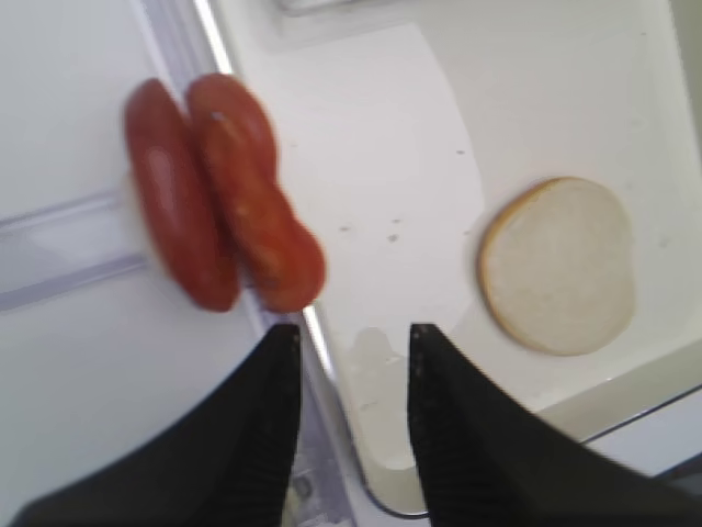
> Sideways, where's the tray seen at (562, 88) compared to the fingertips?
About 107 millimetres to the right.
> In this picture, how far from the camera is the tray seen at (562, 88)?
Estimated at 274 millimetres.
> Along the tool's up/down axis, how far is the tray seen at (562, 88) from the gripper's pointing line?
Offset is 41 millimetres up.
